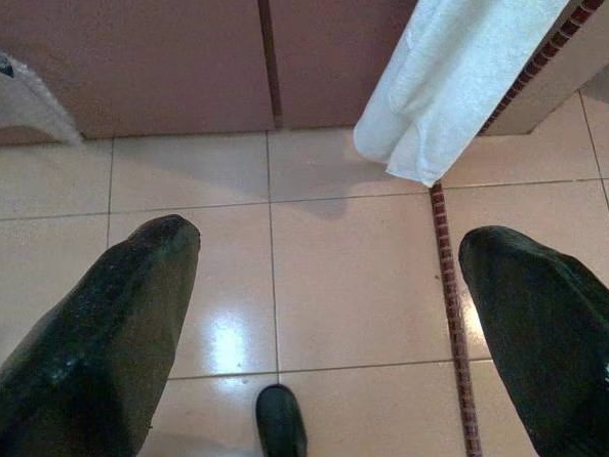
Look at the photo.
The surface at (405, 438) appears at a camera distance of 65 cm.
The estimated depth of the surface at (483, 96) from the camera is 40 cm.
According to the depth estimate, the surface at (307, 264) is 73 cm from the camera.
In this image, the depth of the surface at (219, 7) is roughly 48 cm.
